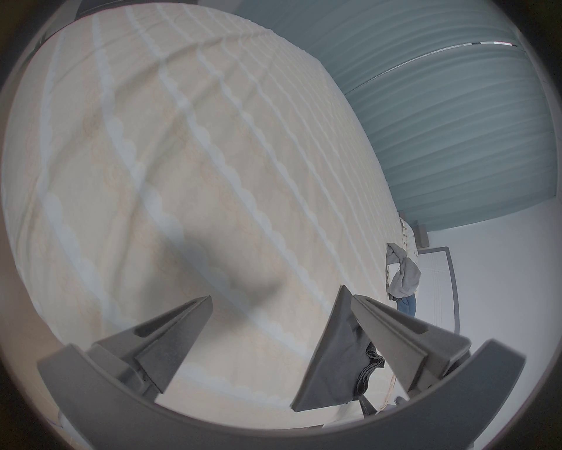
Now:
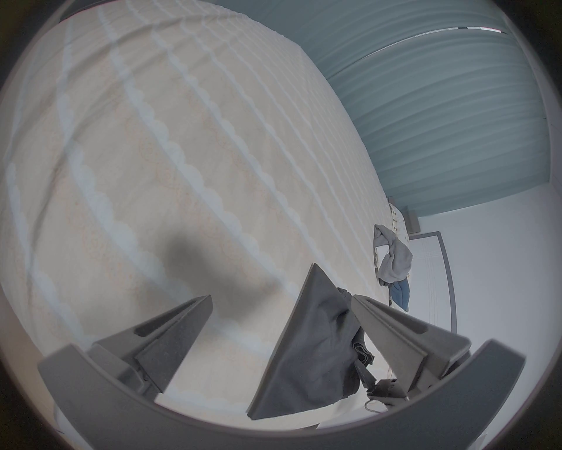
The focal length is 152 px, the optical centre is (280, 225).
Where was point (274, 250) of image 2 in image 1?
[318, 276]
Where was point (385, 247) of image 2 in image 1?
[397, 265]
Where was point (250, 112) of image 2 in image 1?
[298, 151]
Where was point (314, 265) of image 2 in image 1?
[343, 286]
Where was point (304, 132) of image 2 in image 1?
[335, 164]
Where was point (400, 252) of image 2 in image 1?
[409, 270]
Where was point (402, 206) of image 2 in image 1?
[413, 220]
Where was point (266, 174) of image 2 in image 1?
[313, 213]
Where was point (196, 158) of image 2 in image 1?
[266, 204]
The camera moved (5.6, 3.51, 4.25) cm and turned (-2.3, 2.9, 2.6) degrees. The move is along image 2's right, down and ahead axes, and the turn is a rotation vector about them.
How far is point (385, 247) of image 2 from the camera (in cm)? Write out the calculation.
Same point in image 1: (397, 265)
Lens distortion: too large to triangulate
Depth ~ 49.1 cm
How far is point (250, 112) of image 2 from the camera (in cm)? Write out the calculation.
Same point in image 1: (298, 151)
Lens distortion: too large to triangulate
Depth ~ 19.1 cm
